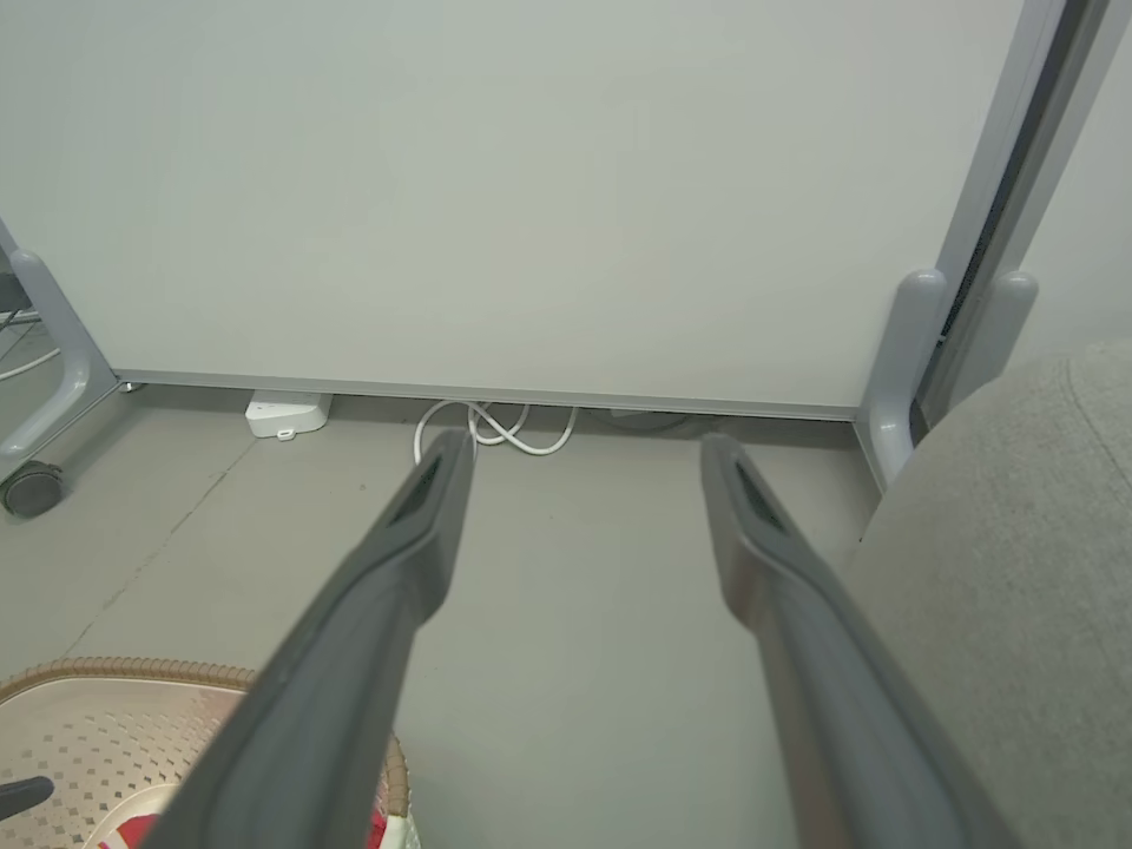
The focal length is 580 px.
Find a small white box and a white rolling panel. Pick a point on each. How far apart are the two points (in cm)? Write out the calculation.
Small white box: pixel (285, 414), depth ≈ 72.3 cm
White rolling panel: pixel (487, 189), depth ≈ 51.3 cm
Offset across the image ≈ 35.2 cm
Depth offset = 72.3 − 51.3 = 21.0 cm
Straight-line distance = √(offset across the image² + depth offset²) = √(35.2² + 21.0²) = 41.0 cm
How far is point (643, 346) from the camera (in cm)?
60.0
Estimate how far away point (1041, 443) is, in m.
0.23
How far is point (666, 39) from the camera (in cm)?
42.2
